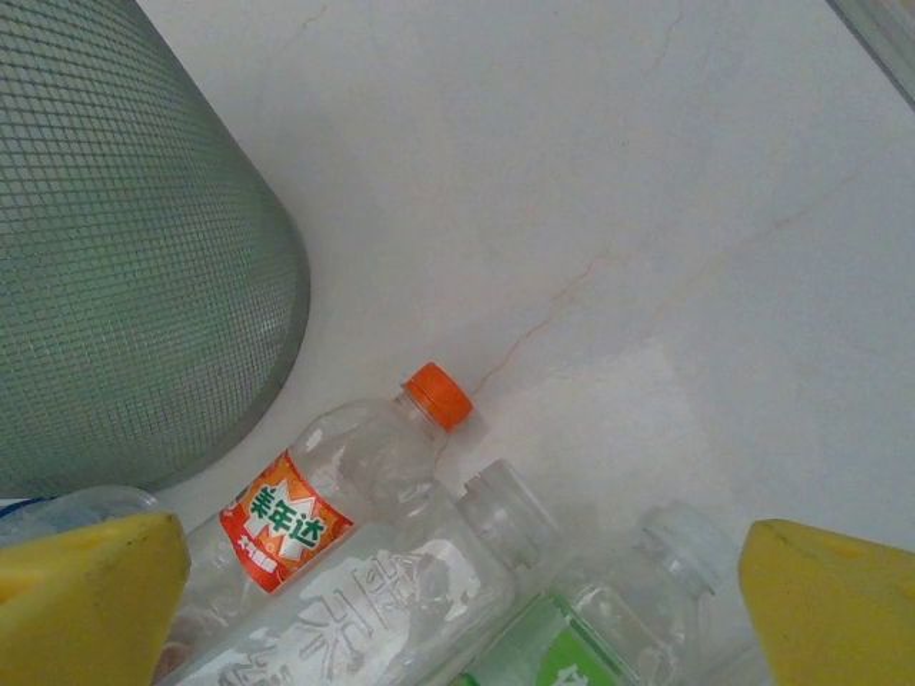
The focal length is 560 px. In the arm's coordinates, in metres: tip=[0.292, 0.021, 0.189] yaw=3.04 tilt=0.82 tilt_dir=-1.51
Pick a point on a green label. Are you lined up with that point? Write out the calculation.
Green label: at (569, 665)
Going straight down, the gripper lands at: (519, 542)
Gap right in the image ≈ 0.016 m
Gap up in the image ≈ -0.040 m
Image right, in the arm's axes = (cos(yaw), sin(yaw)) = (cos(3.04), sin(3.04)) = (-0.995, 0.101)
Image up, in the arm's axes = (-sin(yaw), cos(yaw)) = (-0.101, -0.995)
Move = gap right × image right + gap up × image up = 0.016 × (-0.995, 0.101) + (-0.040) × (-0.101, -0.995) = (-0.012, 0.041) m
Goal = tip + move = (0.292, 0.021) + (-0.012, 0.041) = (0.280, 0.062) m
Distance to move = √((-0.012)² + 0.041²) = 0.043 m
Lined up (within 0.02 m)? 0.043 ≥ 0.02, so no
